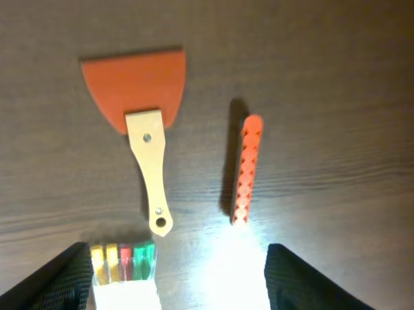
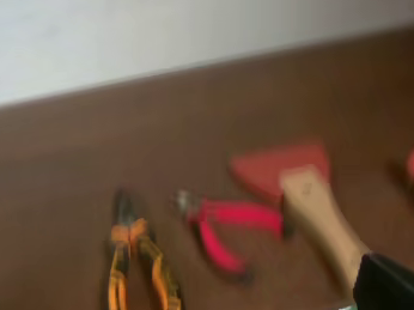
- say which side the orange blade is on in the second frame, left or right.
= right
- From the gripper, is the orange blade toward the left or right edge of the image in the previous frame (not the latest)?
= left
